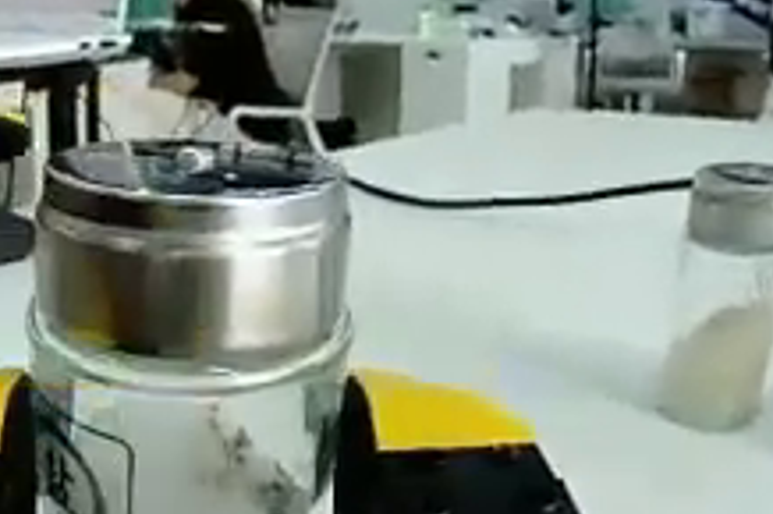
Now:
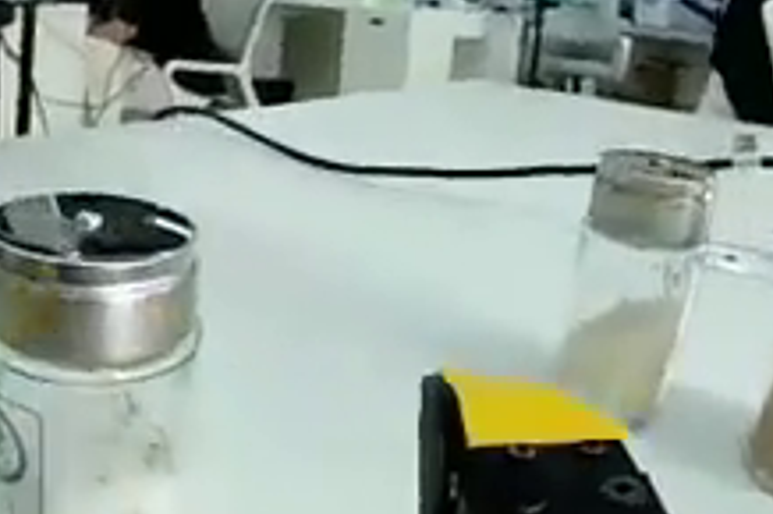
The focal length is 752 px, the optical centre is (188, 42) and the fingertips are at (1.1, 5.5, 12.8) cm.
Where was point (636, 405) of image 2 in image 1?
[742, 403]
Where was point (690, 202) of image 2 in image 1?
out of view
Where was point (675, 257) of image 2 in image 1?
[768, 260]
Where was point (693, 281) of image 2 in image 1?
out of view
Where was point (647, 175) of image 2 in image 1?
[738, 185]
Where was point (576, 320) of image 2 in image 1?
[678, 330]
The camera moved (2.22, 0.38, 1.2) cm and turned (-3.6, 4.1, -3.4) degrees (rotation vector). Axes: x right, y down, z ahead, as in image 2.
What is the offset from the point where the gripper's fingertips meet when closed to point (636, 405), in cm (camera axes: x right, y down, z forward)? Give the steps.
In image 1: (742, 403)
Lens distortion: too large to triangulate
Depth by eye: about 19.2 cm
Right of the camera: about 14.7 cm
Down from the camera: about 11.9 cm
Offset = (right, down, depth) - fingertips = (14.7, 11.9, 19.2) - (1.1, 5.5, 12.8) = (13.6, 6.4, 6.4) cm
Between the fingers? no
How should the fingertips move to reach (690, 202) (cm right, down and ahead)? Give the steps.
In image 1: out of view, so can't triangulate
Depth by eye: about 18.8 cm
Right of the camera: about 15.3 cm
Down from the camera: about 4.9 cm
Offset = (right, down, depth) - fingertips = (15.3, 4.9, 18.8) - (1.1, 5.5, 12.8) = (14.2, -0.6, 6.0) cm
Between the fingers? no
